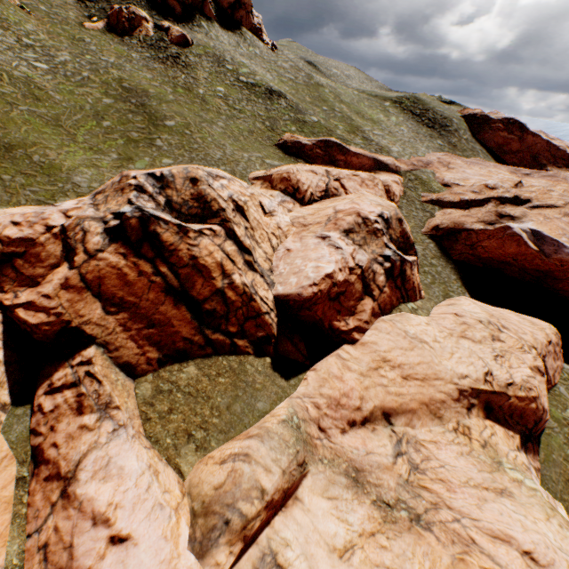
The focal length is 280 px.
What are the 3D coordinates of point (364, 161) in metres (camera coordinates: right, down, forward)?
(10.57, -16.35, 37.78)

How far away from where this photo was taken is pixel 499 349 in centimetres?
2033

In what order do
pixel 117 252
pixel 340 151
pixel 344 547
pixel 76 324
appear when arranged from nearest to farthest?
pixel 344 547
pixel 76 324
pixel 117 252
pixel 340 151

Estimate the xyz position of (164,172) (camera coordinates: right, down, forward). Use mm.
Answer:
(-7513, -7010, 17875)

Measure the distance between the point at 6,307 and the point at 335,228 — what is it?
20.5m

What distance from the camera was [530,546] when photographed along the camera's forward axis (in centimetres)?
1076

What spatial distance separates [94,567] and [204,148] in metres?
32.4

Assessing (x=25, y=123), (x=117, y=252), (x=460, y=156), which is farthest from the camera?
(x=460, y=156)

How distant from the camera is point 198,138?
31578mm

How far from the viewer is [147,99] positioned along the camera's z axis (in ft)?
111

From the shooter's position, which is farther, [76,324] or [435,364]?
[435,364]

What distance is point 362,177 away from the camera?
3347cm

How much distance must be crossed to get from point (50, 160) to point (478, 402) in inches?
1418

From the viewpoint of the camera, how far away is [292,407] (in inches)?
628

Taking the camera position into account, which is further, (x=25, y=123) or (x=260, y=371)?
(x=25, y=123)

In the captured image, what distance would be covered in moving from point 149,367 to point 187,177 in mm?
11824

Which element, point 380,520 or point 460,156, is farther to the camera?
point 460,156

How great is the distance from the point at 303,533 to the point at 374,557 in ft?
9.55

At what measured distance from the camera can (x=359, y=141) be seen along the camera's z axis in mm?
44812

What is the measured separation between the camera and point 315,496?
13414 mm

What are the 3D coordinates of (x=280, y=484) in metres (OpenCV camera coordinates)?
(-0.18, 8.73, 12.45)

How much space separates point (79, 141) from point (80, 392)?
2391cm

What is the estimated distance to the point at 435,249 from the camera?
32.2m
